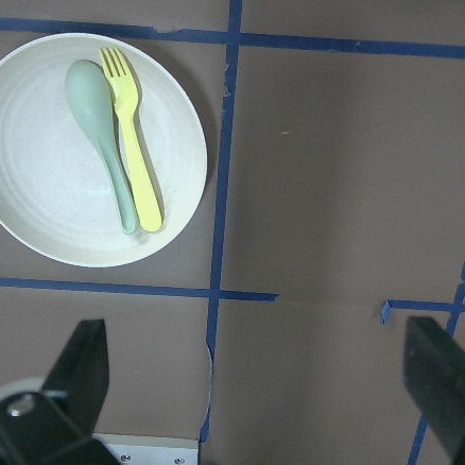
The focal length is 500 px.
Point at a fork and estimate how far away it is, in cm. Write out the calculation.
Position in the image: (117, 69)
Endpoints: (113, 48), (155, 231)
Size in the image = √((155 − 113)² + (231 − 48)²) = 188 px
True size ≈ 15.7 cm
Depth = focal length × true size / size in the image = 500 × 15.7 / 188 = 41.8 cm
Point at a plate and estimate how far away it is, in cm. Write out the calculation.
Position in the image: (38, 173)
Endpoints: (86, 34), (86, 265)
Size in the image = 265 − 34 = 231 px
True size ≈ 19.8 cm
Depth = focal length × true size / size in the image = 500 × 19.8 / 231 = 42.9 cm
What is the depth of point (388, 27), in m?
0.394
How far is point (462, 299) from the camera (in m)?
0.486
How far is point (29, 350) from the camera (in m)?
0.516
